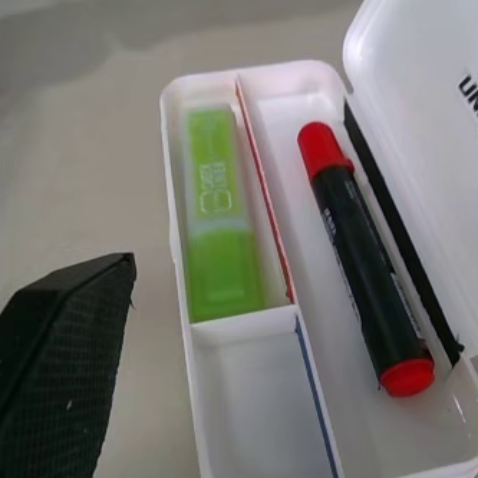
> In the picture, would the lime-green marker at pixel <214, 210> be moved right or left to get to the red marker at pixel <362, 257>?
right
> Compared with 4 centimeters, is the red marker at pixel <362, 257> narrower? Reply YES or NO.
YES
